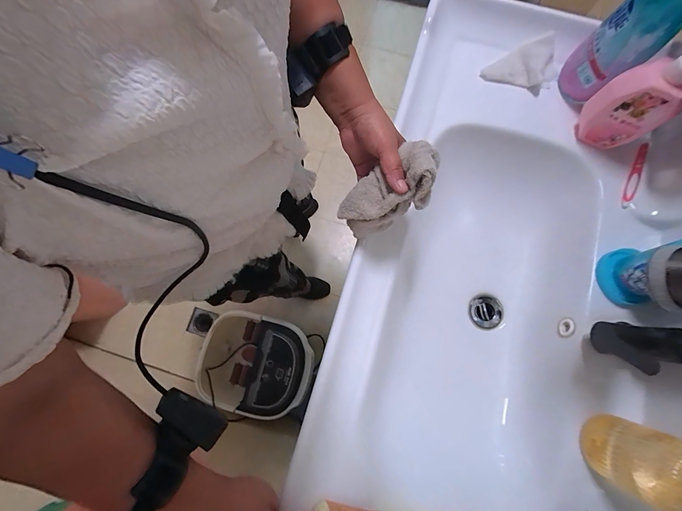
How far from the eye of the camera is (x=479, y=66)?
21.11 inches

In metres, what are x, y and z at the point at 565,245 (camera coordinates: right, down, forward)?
(0.360, -0.016, 0.489)

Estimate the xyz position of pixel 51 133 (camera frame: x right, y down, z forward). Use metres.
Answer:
(-0.128, -0.054, 0.135)

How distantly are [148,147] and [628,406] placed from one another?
62.2 centimetres

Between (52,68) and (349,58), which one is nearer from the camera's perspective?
(52,68)

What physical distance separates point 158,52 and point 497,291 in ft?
1.911

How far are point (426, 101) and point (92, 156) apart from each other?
0.502m

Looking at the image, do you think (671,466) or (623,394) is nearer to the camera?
(671,466)

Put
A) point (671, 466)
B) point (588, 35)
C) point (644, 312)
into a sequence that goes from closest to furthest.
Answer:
point (671, 466), point (644, 312), point (588, 35)

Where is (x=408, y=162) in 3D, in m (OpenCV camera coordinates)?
(0.077, -0.106, 0.348)

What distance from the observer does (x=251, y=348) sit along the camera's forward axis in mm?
1173

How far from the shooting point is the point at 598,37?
0.458 metres

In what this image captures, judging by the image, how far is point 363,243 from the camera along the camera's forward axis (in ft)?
1.455

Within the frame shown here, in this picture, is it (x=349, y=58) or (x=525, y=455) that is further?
(x=525, y=455)

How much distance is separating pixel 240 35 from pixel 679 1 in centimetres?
51.4

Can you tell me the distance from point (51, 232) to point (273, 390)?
3.035 feet

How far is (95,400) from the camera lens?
272 mm

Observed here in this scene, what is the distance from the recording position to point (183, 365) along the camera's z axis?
1.180 meters

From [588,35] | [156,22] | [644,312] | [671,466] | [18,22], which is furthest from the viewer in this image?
[588,35]

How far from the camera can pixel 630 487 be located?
1.136ft

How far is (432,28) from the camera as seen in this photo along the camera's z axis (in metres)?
0.516

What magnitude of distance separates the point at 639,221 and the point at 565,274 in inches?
5.13

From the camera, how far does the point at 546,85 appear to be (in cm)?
52.4
